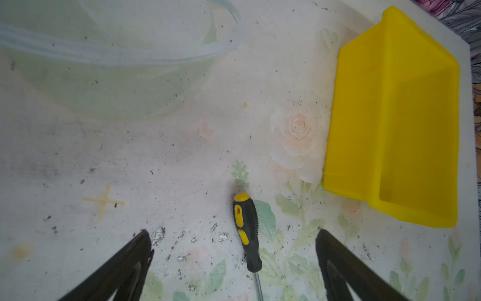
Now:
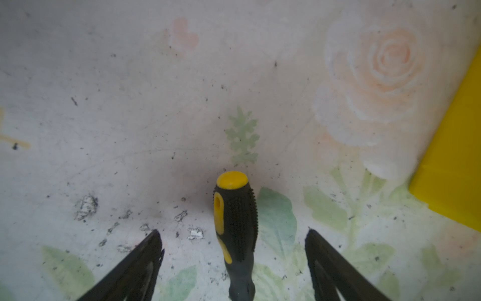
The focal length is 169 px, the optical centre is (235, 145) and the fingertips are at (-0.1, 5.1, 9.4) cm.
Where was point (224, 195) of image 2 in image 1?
[241, 204]
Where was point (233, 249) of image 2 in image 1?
[249, 233]
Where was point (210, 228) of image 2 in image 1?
[231, 231]
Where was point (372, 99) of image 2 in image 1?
[295, 145]
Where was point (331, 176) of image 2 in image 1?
[286, 187]
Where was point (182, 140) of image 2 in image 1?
[210, 182]
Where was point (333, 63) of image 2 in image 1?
[275, 132]
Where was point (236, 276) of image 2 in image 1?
[252, 251]
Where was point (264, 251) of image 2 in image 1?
[261, 239]
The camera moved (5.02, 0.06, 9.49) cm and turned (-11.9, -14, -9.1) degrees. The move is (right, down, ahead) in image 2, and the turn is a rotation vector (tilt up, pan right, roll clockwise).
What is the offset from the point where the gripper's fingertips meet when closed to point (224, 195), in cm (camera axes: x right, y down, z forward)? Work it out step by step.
Match in image 1: (241, 204)
Lens distortion: small
Without the rotation = (241, 204) rotated by (11.9, 14, 9.1) degrees = (275, 171)
Disparity in x = 275 - 224 = 51 px
Pixels from centre = 275 - 235 = 40 px
Depth = (focal length * move right - pixels from centre * move ahead) / disparity = (169 * 5.02 - 40 * 9.49) / 51 = (848.38 - 379.6) / 51 = 468.78 / 51 = 9.2 cm
Right of the camera ~ -0.6 cm
Down from the camera ~ 2.5 cm
From the fingertips = (right, down, depth) - fingertips = (-0.6, 2.5, 9.2) - (-0.1, 5.1, 9.4) = (-0.5, -2.6, -0.2) cm
If I closed now, would that point be between the fingertips? no
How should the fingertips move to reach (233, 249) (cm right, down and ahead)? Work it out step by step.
Match in image 1: (249, 233)
Lens distortion: small
Without the rotation = (249, 233) rotated by (11.9, 14, 9.1) degrees = (278, 199)
Disparity in y = 199 - 249 = -50 px
Pixels from centre = 199 - 145 = 54 px
Depth = (focal length * move down - pixels from centre * move ahead) / disparity = (169 * 0.06 - 54 * 9.49) / (-50) = (10.14 - 512.46) / (-50) = -502.32 / (-50) = 10.0 cm
Right of the camera ~ -0.1 cm
Down from the camera ~ 5.8 cm
From the fingertips = (right, down, depth) - fingertips = (-0.1, 5.8, 10.0) - (-0.1, 5.1, 9.4) = (0.0, 0.7, 0.6) cm
If I closed now, would that point be between the fingertips? yes
